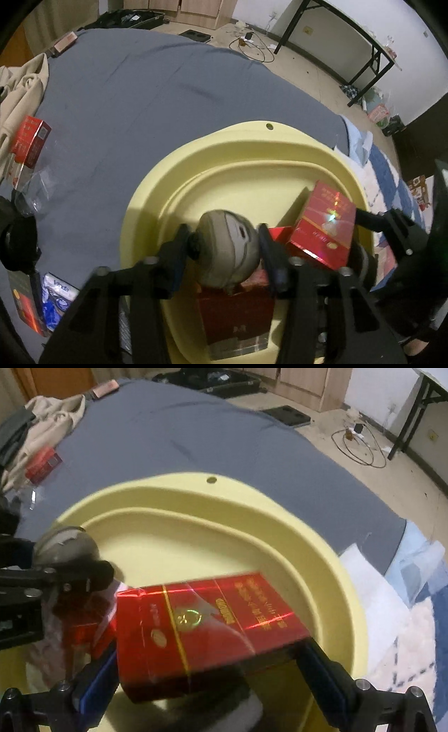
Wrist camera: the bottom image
> Estimate the camera's range to the point at x=316, y=648.
9.0 cm.
> From the camera, how far is the point at x=354, y=414?
135.4 cm.
> From the camera's viewpoint, is the point at x=127, y=475 closer in than the point at x=372, y=456? True or false?
True.
> Please identify which of the point at x=215, y=465 and the point at x=379, y=605 is nearest the camera.
The point at x=379, y=605.
> Please tell me the depth of the point at x=395, y=608 as seen from the camera.
13.3 cm.
